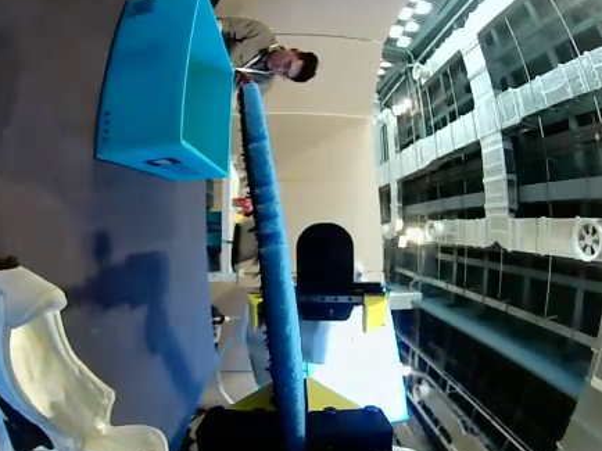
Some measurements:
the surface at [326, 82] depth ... 240 centimeters
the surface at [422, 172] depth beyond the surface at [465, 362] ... 165 centimeters
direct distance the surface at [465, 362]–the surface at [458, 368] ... 27 centimeters
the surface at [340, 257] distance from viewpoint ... 33 centimeters
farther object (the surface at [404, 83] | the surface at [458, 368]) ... the surface at [404, 83]
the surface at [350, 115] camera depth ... 270 centimeters
